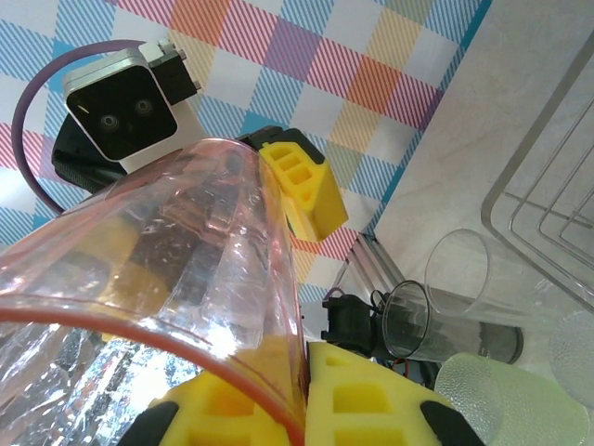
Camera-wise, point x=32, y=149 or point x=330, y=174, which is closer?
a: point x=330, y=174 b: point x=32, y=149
a
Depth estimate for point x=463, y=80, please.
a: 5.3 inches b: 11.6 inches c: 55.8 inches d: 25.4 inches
d
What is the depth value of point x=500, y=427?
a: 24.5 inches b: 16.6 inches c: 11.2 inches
c
